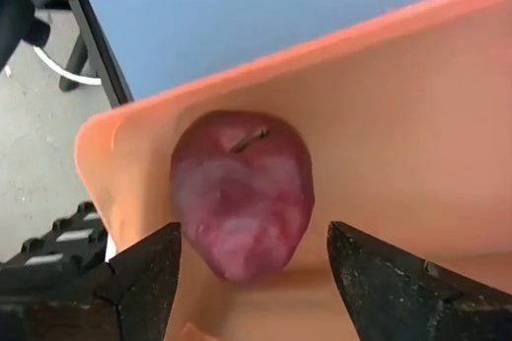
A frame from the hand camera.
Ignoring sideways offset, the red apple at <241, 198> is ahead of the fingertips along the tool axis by 2.9 centimetres.
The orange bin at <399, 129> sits 9.1 centimetres from the gripper's fingertips.
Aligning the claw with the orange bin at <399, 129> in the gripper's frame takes 7.2 centimetres right and 2.5 centimetres up.
